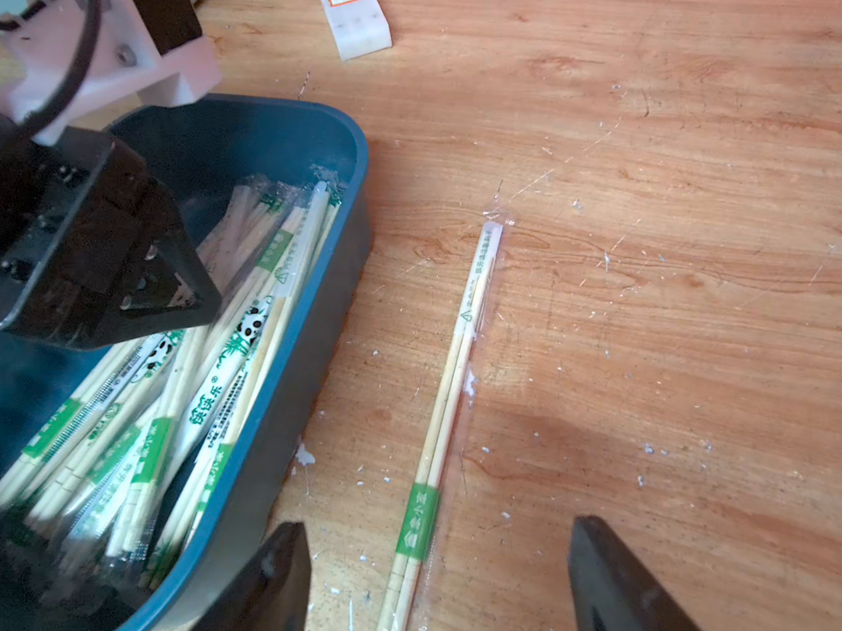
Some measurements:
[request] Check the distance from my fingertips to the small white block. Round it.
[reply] Around 17 inches, I'd say.
